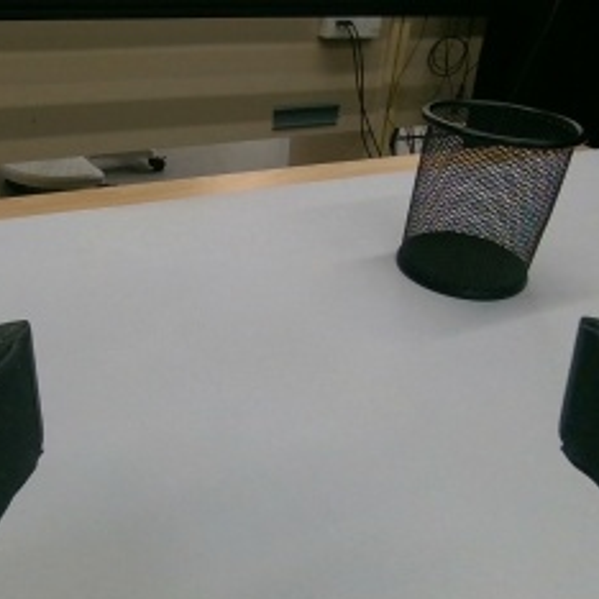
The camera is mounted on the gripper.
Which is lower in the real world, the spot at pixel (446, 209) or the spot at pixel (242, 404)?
the spot at pixel (242, 404)
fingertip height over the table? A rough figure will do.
11 cm
